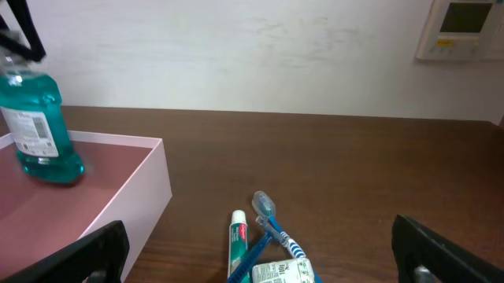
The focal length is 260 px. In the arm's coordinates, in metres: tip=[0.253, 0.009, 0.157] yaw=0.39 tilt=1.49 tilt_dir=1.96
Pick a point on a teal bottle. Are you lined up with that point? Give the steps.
Teal bottle: pixel (30, 97)
Spot straight below the gripper: below the picture
Offset right in the picture ~ -0.232 m
Offset up in the picture ~ 0.186 m
Picture right, in the arm's axes = (cos(yaw), sin(yaw)) = (cos(0.39), sin(0.39)) = (0.925, 0.380)
Picture up, in the arm's axes = (-sin(yaw), cos(yaw)) = (-0.380, 0.925)
Move = offset right * picture right + offset up * picture up = -0.232 * (0.925, 0.380) + 0.186 * (-0.380, 0.925) = (-0.285, 0.084) m
Goal = tip + move = (0.253, 0.009) + (-0.285, 0.084) = (-0.032, 0.093) m
Length of the move = sqrt((-0.285)**2 + 0.084**2) = 0.297 m
Lined up (within 0.02 m)? 0.297 >= 0.02, so no
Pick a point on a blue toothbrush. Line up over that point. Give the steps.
Blue toothbrush: pixel (263, 204)
Spot straight below the gripper: below the picture
Offset right in the picture ~ 0.020 m
Offset up in the picture ~ 0.175 m
Picture right, in the arm's axes = (cos(yaw), sin(yaw)) = (cos(0.39), sin(0.39)) = (0.925, 0.380)
Picture up, in the arm's axes = (-sin(yaw), cos(yaw)) = (-0.380, 0.925)
Move = offset right * picture right + offset up * picture up = 0.020 * (0.925, 0.380) + 0.175 * (-0.380, 0.925) = (-0.048, 0.169) m
Goal = tip + move = (0.253, 0.009) + (-0.048, 0.169) = (0.205, 0.178) m
Length of the move = sqrt((-0.048)**2 + 0.169**2) = 0.176 m
Already lined up (within 0.02 m)? 0.176 >= 0.02, so no
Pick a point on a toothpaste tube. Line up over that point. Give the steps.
Toothpaste tube: pixel (239, 228)
Spot straight below the gripper: below the picture
Offset right in the picture ~ -0.009 m
Offset up in the picture ~ 0.132 m
Picture right, in the arm's axes = (cos(yaw), sin(yaw)) = (cos(0.39), sin(0.39)) = (0.925, 0.380)
Picture up, in the arm's axes = (-sin(yaw), cos(yaw)) = (-0.380, 0.925)
Move = offset right * picture right + offset up * picture up = -0.009 * (0.925, 0.380) + 0.132 * (-0.380, 0.925) = (-0.058, 0.119) m
Goal = tip + move = (0.253, 0.009) + (-0.058, 0.119) = (0.195, 0.128) m
Length of the move = sqrt((-0.058)**2 + 0.119**2) = 0.132 m
Already lined up (within 0.02 m)? 0.132 >= 0.02, so no
